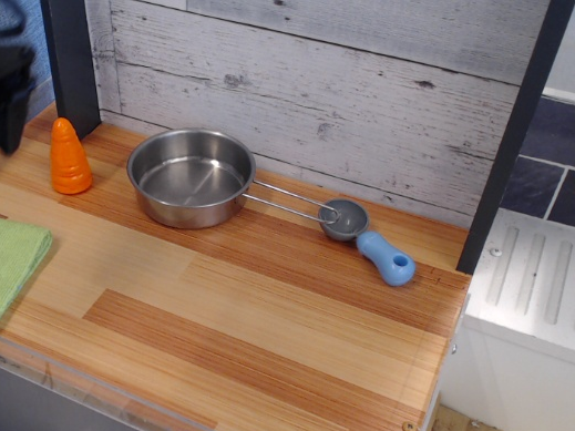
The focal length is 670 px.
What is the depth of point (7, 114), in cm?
38.6
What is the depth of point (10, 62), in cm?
37.0
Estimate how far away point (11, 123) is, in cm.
39.3
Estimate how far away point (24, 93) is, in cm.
38.3
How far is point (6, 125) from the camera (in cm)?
39.5
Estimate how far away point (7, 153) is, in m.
0.416
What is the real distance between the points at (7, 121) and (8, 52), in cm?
3.9
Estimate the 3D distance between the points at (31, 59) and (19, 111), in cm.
3.1
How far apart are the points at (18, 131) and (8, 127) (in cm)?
1.0
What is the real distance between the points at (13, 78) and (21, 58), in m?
0.013
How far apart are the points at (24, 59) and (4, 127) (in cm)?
4.5
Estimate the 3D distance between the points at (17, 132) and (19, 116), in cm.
1.4
